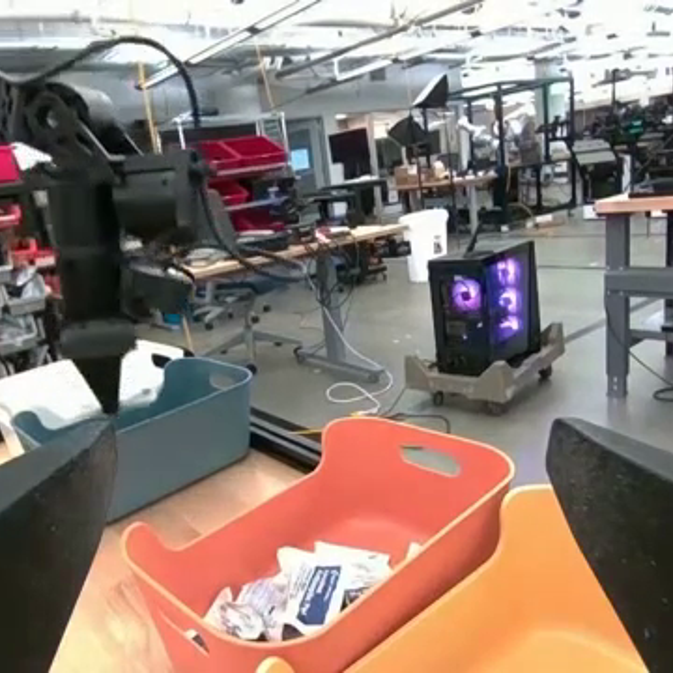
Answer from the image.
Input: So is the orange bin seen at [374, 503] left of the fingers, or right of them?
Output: right
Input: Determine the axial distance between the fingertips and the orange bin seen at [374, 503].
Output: 275mm
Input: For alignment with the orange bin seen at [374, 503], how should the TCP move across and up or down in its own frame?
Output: right: 64mm; down: 211mm
